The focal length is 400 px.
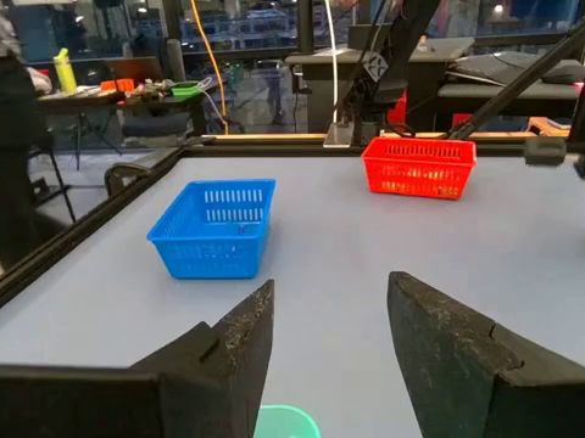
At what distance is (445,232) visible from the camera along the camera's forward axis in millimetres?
468

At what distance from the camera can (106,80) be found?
230.0cm

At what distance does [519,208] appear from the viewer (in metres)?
0.512

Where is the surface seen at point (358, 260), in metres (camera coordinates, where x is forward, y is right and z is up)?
(0.423, 0.071, -0.045)

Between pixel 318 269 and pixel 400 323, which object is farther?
pixel 318 269

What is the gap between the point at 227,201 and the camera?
506 mm

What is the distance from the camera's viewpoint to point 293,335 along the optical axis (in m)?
0.328

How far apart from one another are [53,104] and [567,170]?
7.081 ft

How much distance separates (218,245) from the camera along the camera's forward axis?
1.225 ft

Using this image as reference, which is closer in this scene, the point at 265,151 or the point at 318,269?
the point at 318,269

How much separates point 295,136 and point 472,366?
786 millimetres

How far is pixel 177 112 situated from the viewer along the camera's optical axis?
6.790ft

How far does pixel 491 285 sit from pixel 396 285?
324mm

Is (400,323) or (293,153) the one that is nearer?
(400,323)

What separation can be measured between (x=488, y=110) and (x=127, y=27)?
2.999 meters

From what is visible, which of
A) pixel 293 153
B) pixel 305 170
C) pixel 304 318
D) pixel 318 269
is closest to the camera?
pixel 304 318

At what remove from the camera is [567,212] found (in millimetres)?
495

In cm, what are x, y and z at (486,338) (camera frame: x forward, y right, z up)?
(6.8, 3.3, -2.1)

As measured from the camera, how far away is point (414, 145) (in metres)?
0.614

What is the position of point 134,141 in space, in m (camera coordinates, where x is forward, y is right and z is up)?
(3.265, -1.316, 0.644)

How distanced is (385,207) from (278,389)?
1.056ft

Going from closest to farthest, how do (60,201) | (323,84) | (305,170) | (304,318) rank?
(304,318) → (305,170) → (323,84) → (60,201)

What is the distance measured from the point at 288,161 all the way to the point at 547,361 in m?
0.677
